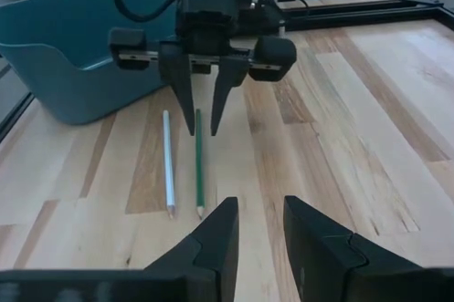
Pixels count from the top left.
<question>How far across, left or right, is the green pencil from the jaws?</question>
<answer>About 4.8 centimetres left.</answer>
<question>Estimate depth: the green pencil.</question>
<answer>About 32.2 centimetres.</answer>
